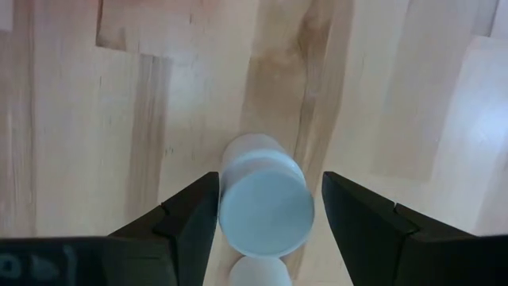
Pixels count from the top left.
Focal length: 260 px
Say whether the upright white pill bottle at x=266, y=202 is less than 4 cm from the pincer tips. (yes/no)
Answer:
Yes
